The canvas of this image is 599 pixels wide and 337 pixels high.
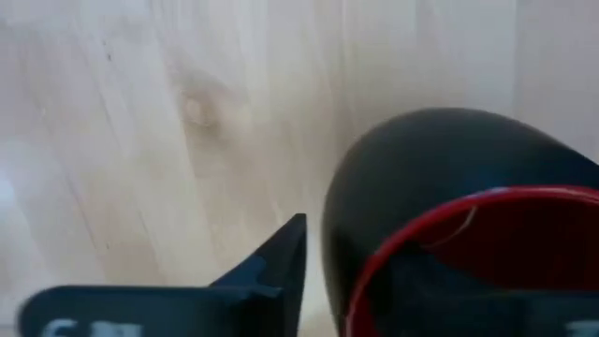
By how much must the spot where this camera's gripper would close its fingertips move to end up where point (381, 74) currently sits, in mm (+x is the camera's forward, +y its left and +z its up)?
(53, -32, 71)

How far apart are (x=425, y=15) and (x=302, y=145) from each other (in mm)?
93

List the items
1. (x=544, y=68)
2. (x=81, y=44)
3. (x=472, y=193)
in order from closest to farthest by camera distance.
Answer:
(x=472, y=193) < (x=544, y=68) < (x=81, y=44)

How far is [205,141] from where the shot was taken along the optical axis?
0.19m

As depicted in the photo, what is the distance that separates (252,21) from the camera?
16.2cm

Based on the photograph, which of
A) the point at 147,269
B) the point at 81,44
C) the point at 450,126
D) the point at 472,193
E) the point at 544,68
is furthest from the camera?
the point at 147,269

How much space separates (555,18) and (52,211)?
32.8 cm

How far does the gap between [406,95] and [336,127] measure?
0.04 metres

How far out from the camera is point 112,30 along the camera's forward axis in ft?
0.57

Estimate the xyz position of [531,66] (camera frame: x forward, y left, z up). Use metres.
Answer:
(0.153, -0.117, 0.054)

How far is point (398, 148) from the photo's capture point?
0.10 metres

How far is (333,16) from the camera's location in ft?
0.51

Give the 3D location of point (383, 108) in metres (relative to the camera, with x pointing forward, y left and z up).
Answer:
(0.167, -0.045, 0.035)

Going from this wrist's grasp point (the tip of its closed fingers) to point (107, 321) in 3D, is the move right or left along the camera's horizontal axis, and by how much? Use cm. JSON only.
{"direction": "left", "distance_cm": 3.4}

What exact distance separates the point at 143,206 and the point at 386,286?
0.598 ft

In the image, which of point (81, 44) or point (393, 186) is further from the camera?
point (81, 44)

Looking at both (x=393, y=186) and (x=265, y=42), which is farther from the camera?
(x=265, y=42)

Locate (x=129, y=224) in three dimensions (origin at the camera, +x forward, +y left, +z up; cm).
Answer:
(21.1, 12.1, -3.7)

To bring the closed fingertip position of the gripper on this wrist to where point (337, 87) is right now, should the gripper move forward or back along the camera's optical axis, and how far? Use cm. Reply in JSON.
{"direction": "forward", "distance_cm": 5.7}

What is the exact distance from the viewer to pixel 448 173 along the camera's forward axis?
0.267ft

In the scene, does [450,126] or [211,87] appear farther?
[211,87]

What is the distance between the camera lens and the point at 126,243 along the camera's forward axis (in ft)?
0.71

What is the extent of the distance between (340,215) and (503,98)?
0.396 feet

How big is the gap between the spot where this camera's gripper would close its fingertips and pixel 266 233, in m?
0.10

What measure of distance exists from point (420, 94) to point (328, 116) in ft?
0.17

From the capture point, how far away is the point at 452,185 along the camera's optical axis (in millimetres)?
78

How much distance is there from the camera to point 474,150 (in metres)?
0.09
